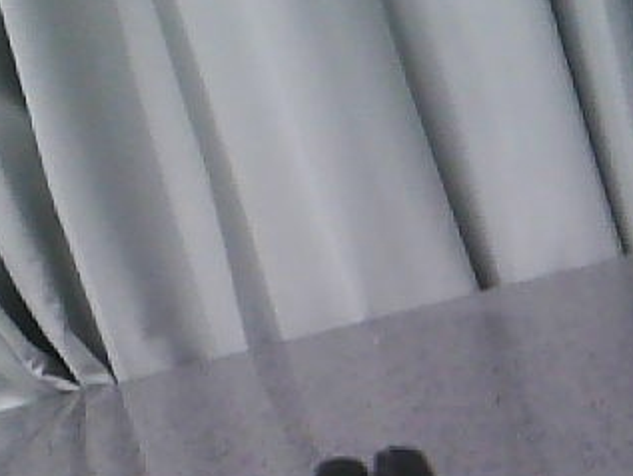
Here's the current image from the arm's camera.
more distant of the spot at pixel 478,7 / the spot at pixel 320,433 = spot at pixel 478,7
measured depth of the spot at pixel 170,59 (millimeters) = 759
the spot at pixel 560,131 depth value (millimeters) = 706
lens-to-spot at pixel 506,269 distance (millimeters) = 745
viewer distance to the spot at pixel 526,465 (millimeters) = 426
